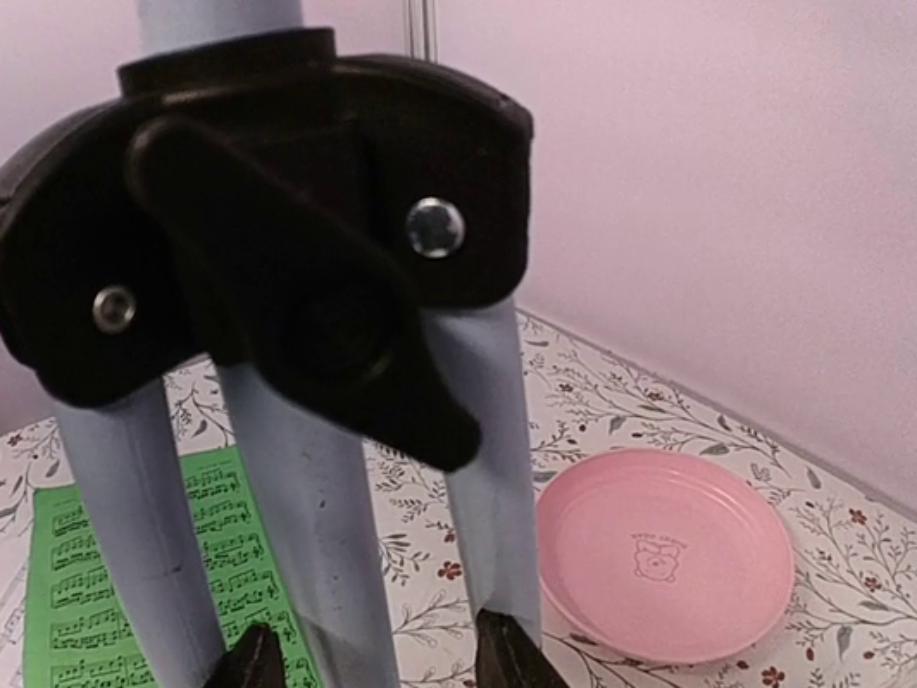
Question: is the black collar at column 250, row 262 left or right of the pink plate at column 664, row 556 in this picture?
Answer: left

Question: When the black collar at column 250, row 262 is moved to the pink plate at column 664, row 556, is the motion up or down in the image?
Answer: down

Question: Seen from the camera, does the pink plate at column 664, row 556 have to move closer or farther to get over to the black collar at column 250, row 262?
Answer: closer

